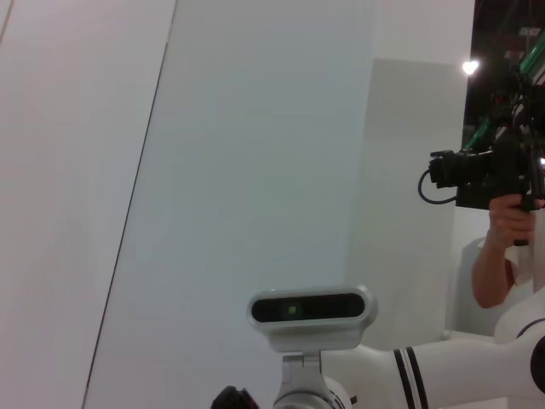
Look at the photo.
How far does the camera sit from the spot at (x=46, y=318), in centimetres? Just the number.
71.2

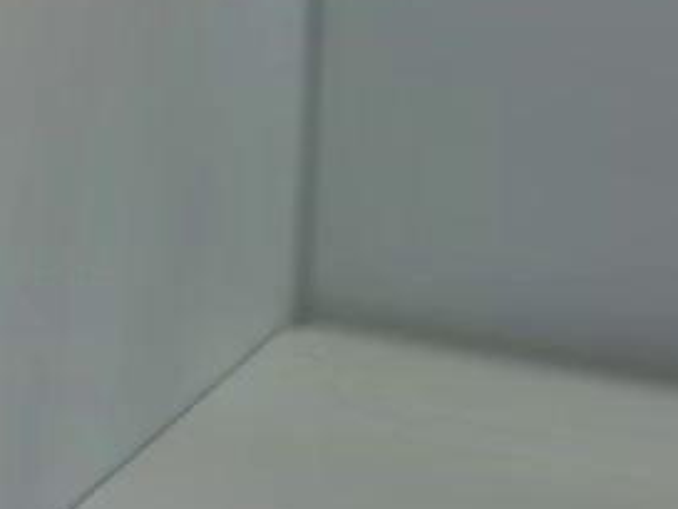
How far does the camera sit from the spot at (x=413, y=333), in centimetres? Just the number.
86.4

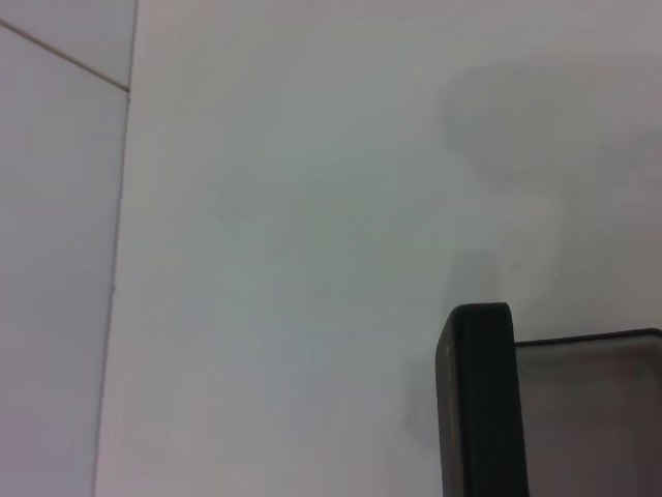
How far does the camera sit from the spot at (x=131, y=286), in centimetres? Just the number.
40.0

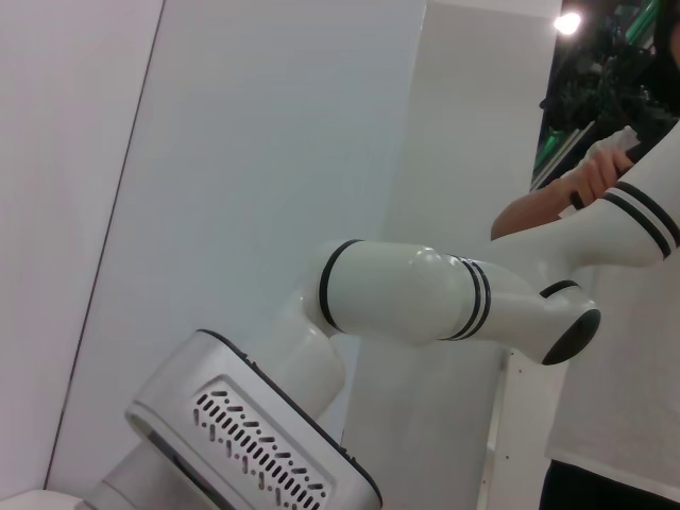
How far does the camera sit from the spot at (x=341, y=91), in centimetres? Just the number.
98.9

